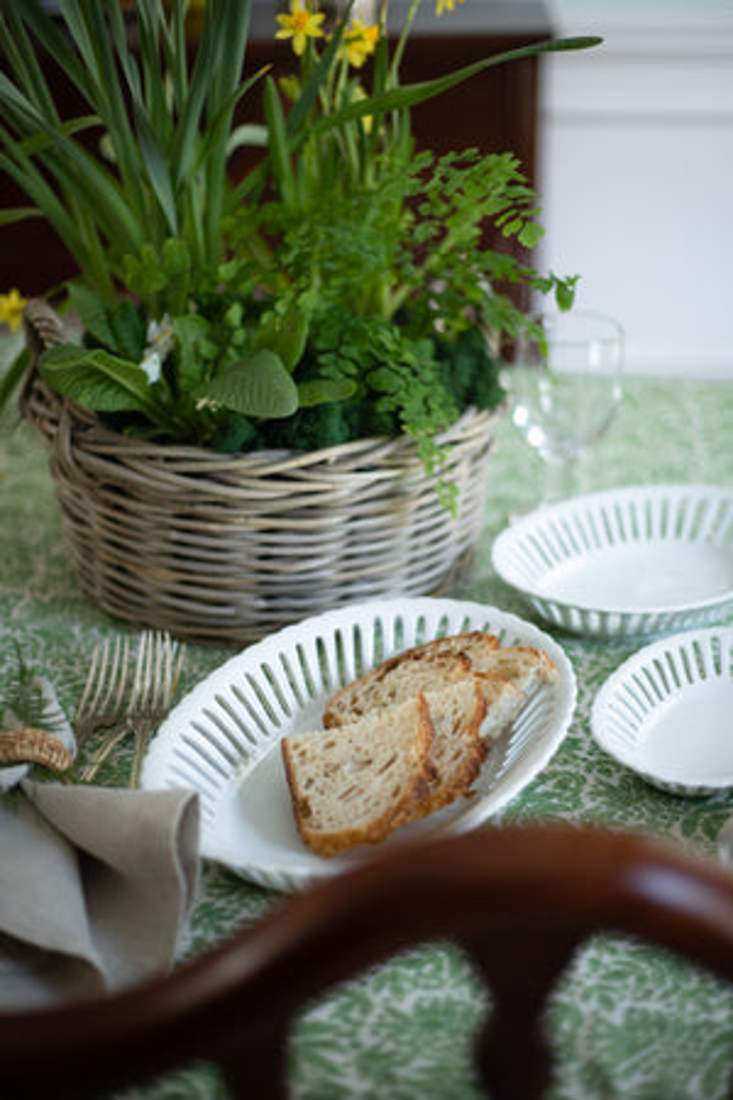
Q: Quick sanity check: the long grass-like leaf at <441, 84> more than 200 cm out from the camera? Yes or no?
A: No.
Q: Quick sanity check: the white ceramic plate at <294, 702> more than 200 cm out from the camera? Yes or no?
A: No.
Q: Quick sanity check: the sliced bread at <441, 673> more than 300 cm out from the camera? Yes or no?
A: No.
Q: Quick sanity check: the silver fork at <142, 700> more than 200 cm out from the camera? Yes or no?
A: No.
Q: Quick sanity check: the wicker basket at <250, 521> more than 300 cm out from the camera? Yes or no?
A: No.
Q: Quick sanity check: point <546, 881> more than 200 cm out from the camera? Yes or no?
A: No.
